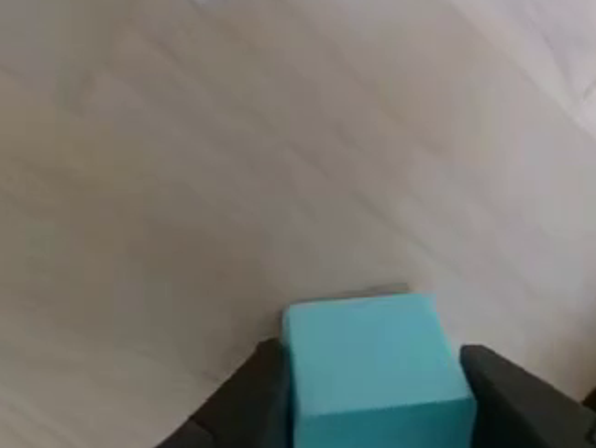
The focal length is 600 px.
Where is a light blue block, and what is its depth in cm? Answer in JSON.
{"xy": [382, 390], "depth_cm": 9.1}
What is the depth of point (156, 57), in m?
0.09
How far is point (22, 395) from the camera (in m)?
0.11
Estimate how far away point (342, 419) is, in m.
0.09
